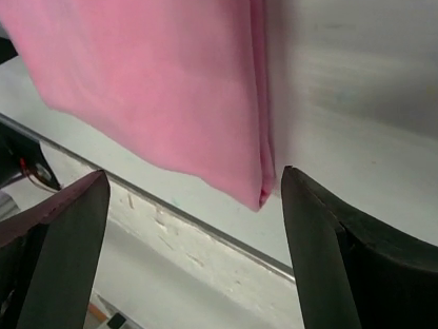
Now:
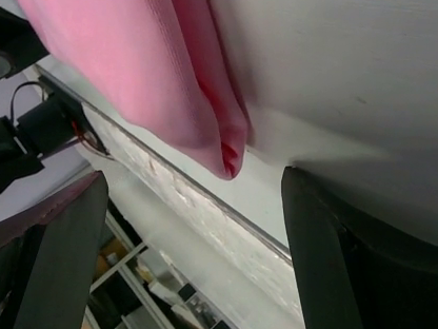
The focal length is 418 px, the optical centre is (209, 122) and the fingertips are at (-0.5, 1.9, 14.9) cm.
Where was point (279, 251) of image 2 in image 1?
[268, 265]
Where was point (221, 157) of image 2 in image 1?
[259, 196]
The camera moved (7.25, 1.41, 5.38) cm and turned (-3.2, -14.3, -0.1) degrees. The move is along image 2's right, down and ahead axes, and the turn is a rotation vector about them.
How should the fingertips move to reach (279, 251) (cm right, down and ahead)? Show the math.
Match in image 1: (268, 265)
Lens distortion: small
With the camera's turn undone = (268, 265) rotated by (3.2, 14.3, 0.1) degrees = (378, 248)
Parallax in x = 378 − 279 = 99 px
Pixels from centre = 378 − 209 = 169 px
Depth = (focal length × move right − pixels from centre × move ahead) ÷ parallax = (418 × 7.25 − 169 × 5.38) ÷ 99 = (3030.5 − 909.22) ÷ 99 = 2121.28 ÷ 99 = 21.4 cm
Right of the camera = (x − centre x) × depth ÷ focal length = (279 − 209) × 21.4 ÷ 418 = 3.6 cm
Down from the camera = (y − centre y) × depth ÷ focal length = (251 − 122) × 21.4 ÷ 418 = 6.6 cm
From the fingertips = (right, down, depth) − fingertips = (3.6, 6.6, 21.4) − (-0.5, 1.9, 14.9) = (4.1, 4.7, 6.5) cm
Between the fingers? no
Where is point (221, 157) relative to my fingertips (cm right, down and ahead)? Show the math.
Match in image 1: (259, 196)
Lens distortion: small
With the camera's turn undone = (259, 196) rotated by (3.2, 14.3, 0.1) degrees = (369, 176)
Parallax in x = 369 − 221 = 148 px
Pixels from centre = 369 − 209 = 160 px
Depth = (focal length × move right − pixels from centre × move ahead) ÷ parallax = (418 × 7.25 − 160 × 5.38) ÷ 148 = (3030.5 − 860.8) ÷ 148 = 2169.7 ÷ 148 = 14.7 cm
Right of the camera = (x − centre x) × depth ÷ focal length = (221 − 209) × 14.7 ÷ 418 = 0.4 cm
Down from the camera = (y − centre y) × depth ÷ focal length = (157 − 122) × 14.7 ÷ 418 = 1.2 cm
From the fingertips = (right, down, depth) − fingertips = (0.4, 1.2, 14.7) − (-0.5, 1.9, 14.9) = (0.9, -0.7, -0.2) cm
Between the fingers? yes
